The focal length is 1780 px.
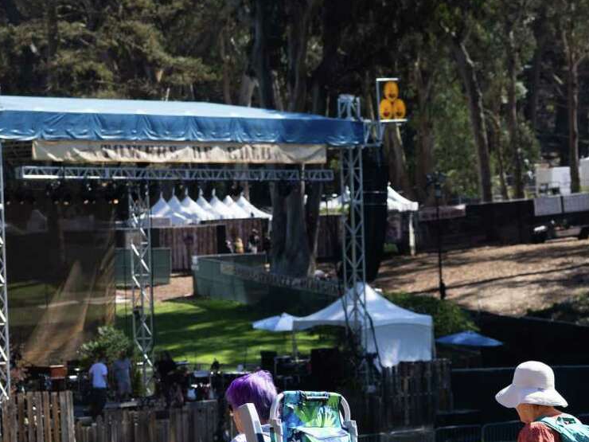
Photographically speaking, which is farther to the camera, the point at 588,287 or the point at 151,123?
the point at 588,287

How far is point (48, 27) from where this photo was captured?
175 ft

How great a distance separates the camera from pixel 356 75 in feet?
153

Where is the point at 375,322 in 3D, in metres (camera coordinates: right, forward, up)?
(1.42, 31.19, -1.79)

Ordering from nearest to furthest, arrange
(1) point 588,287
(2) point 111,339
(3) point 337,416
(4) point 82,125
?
(3) point 337,416 → (4) point 82,125 → (2) point 111,339 → (1) point 588,287

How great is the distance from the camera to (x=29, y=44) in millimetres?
53600

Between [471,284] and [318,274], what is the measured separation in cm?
596

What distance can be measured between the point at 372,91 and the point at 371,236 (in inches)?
677

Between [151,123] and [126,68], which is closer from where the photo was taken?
[151,123]

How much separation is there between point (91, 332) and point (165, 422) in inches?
366

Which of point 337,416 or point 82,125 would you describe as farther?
point 82,125

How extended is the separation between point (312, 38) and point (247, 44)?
23.2ft

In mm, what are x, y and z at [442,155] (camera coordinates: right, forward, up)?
(5804, 70040, 2569)

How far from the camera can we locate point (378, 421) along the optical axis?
29.6 m

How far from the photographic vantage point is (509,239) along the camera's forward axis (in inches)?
2143

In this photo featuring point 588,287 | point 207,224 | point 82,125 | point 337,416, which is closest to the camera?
point 337,416

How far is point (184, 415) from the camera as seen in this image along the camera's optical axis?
89.8 ft

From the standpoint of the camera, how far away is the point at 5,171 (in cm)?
2999

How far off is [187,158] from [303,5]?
55.7 ft

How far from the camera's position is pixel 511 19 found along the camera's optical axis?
2325 inches

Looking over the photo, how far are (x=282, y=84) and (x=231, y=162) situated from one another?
2018 cm

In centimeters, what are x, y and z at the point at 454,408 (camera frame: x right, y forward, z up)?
(281, 3116, -329)

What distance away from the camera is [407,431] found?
97.4 feet
